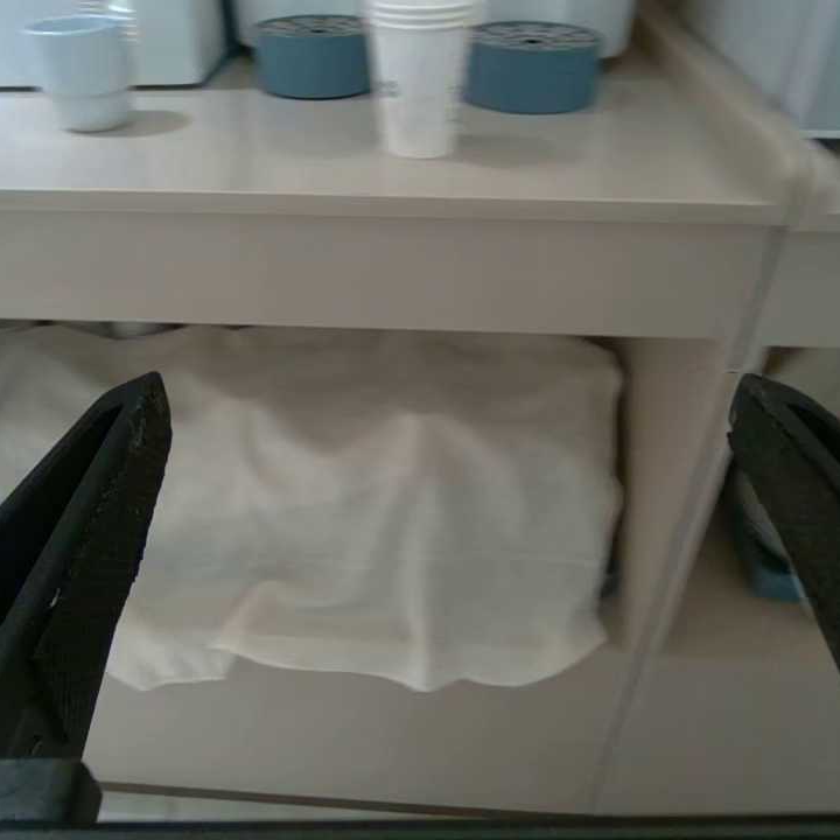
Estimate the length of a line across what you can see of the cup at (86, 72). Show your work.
Actual size ≈ 6.9 cm
Edge pixels: (36, 80), (127, 67)
Apparent size = √((127 − 36)² + (80 − 67)²) = 92 px
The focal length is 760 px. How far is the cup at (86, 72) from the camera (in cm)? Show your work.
Depth = focal length × actual size / apparent size = 760 × 6.9 / 92 = 57.0 cm
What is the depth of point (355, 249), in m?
0.524
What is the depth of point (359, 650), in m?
0.802
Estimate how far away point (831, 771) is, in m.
0.885
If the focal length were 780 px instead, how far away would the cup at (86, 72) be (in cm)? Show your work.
Depth = focal length × actual size / apparent size = 780 × 6.9 / 92 = 58.5 cm
